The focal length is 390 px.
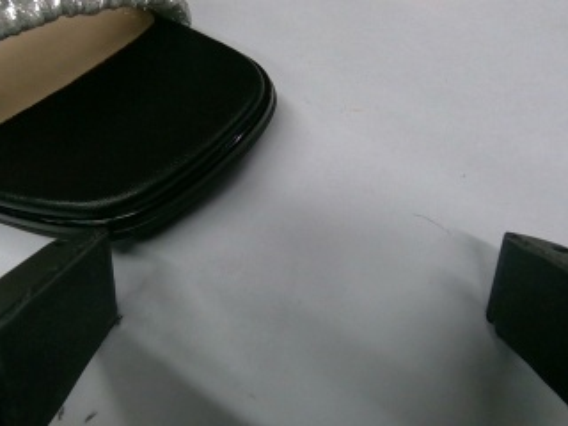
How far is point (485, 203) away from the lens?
0.154 metres

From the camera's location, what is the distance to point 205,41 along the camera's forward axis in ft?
0.558

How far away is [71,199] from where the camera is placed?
0.405ft

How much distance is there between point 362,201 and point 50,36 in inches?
5.99

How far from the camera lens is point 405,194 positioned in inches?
6.08

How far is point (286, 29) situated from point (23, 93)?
12.9 centimetres

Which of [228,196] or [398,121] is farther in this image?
[398,121]

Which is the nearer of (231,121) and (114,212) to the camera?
(114,212)

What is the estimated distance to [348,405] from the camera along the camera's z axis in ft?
0.379

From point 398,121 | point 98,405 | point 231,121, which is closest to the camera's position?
point 98,405

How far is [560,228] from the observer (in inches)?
5.90

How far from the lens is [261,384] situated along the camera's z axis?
11.7 centimetres

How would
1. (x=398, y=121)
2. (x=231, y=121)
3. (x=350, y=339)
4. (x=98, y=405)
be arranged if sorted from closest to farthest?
1. (x=98, y=405)
2. (x=350, y=339)
3. (x=231, y=121)
4. (x=398, y=121)

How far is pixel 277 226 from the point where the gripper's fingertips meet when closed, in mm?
32

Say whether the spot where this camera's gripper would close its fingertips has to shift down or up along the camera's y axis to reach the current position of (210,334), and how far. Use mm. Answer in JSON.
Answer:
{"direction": "down", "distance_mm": 33}

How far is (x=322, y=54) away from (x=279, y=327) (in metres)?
0.136

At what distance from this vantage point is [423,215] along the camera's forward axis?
5.90 inches

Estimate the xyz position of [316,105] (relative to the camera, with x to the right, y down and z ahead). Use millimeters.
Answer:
(15, -49, 176)

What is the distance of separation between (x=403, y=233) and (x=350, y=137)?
48mm

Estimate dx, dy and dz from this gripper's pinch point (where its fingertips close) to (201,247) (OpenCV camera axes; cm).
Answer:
(-3.2, 0.6, 2.5)

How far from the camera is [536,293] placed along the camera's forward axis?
83 mm

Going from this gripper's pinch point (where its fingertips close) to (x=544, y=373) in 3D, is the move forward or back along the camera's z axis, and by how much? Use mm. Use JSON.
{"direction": "back", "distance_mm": 29}

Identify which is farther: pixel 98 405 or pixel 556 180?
pixel 556 180

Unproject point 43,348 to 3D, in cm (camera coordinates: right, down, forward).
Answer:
(-4.0, 2.2, 6.1)

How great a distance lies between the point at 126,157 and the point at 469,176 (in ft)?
0.438

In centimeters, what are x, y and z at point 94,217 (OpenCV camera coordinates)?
(-6.3, 0.1, 12.5)

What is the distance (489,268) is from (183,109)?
4.98 inches
